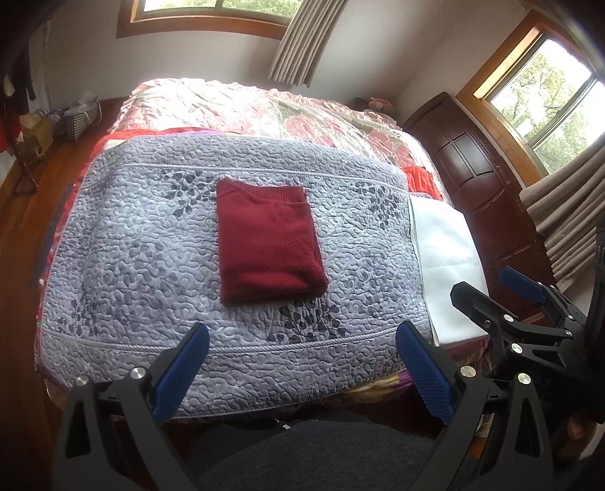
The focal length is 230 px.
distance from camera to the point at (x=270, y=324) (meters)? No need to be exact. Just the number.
0.48
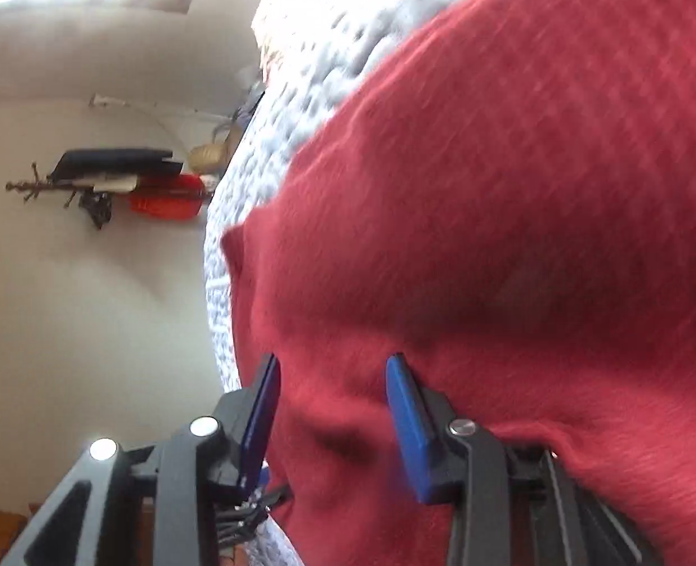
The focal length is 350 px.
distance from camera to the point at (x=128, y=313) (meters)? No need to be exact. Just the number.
1.81
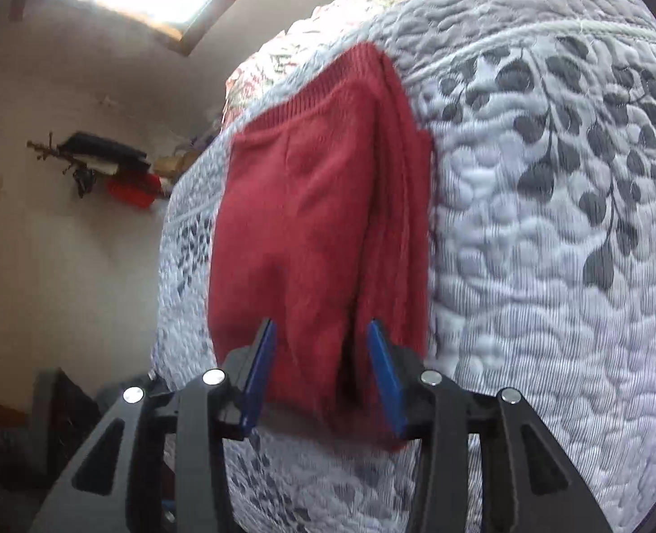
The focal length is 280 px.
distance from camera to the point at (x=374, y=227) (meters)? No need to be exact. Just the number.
0.16
